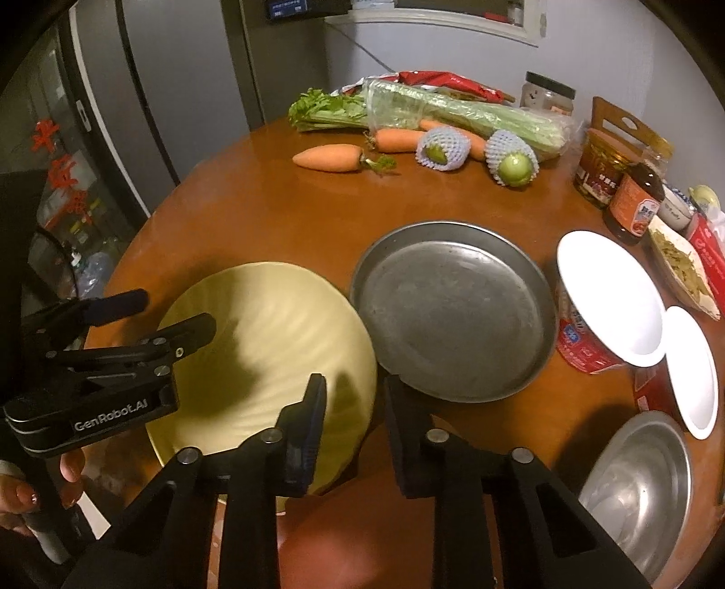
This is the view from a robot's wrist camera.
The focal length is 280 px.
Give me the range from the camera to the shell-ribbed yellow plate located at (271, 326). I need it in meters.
0.172 meters.

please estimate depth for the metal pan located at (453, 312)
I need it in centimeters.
18.0 centimeters.

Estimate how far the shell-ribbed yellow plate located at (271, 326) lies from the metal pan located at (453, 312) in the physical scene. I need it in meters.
0.119 meters.

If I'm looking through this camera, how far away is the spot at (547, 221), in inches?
9.3 inches.

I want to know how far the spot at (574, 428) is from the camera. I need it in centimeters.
12.9 centimeters.

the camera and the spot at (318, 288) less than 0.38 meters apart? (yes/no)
Yes.

